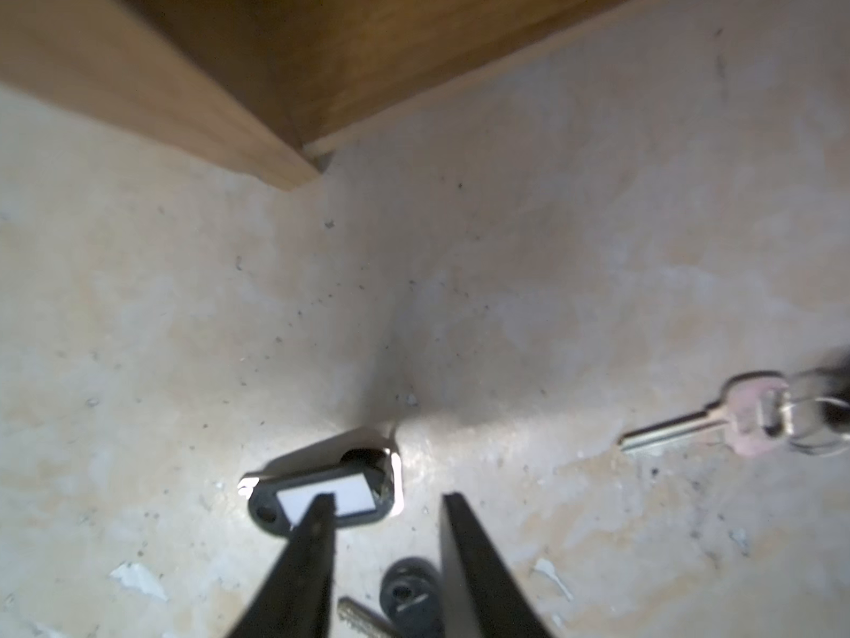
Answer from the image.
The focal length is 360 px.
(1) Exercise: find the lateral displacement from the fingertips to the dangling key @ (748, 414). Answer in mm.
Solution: right: 118
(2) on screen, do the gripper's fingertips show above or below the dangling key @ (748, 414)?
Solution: below
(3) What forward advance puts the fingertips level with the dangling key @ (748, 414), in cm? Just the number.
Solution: 3
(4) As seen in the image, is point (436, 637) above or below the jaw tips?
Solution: below
